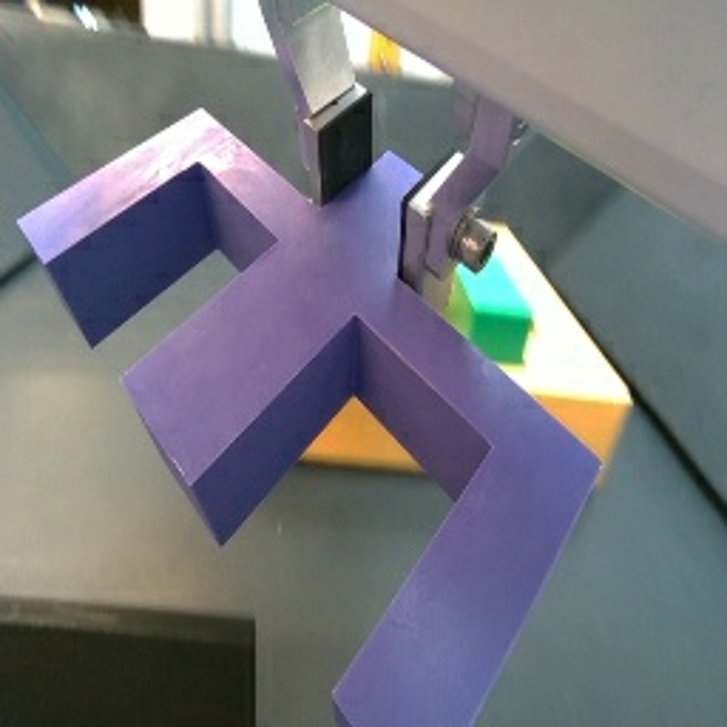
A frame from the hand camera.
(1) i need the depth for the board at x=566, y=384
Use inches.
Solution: 10.3 in
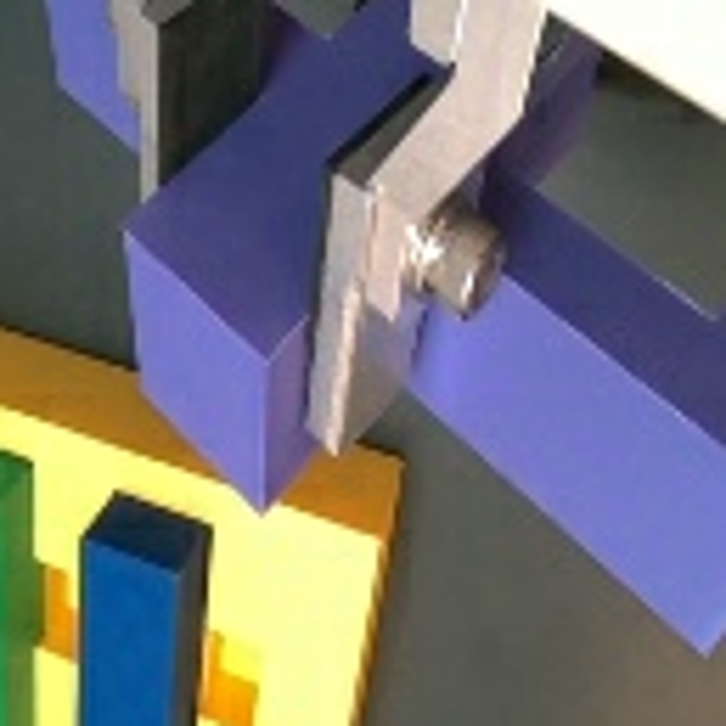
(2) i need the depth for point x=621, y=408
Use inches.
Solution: 5.8 in
